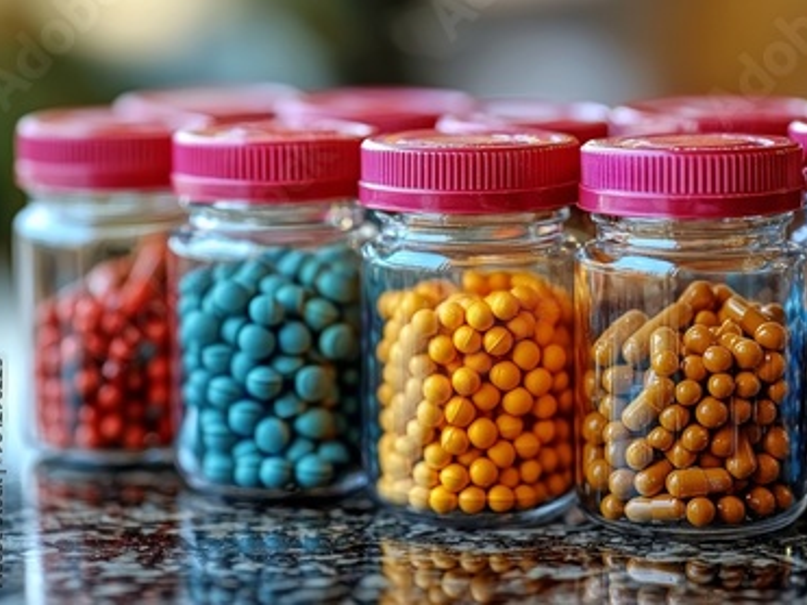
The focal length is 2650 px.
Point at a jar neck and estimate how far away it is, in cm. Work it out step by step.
Location: (475, 227)
Opposite edges: (381, 229), (562, 227)
Size in pixels = sqrt((562 - 381)**2 + (229 - 227)**2) = 181 px
Actual size ~ 4.2 cm
Depth = focal length * actual size / size in pixels = 2650 * 4.2 / 181 = 61.5 cm
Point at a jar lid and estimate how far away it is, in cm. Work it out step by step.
Location: (470, 173)
Opposite edges: (362, 173), (577, 170)
Size in pixels = sqrt((577 - 362)**2 + (173 - 170)**2) = 215 px
Actual size ~ 4.8 cm
Depth = focal length * actual size / size in pixels = 2650 * 4.8 / 215 = 59.2 cm
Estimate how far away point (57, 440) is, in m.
0.68
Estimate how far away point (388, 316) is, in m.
0.62
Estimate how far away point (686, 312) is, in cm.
59.0
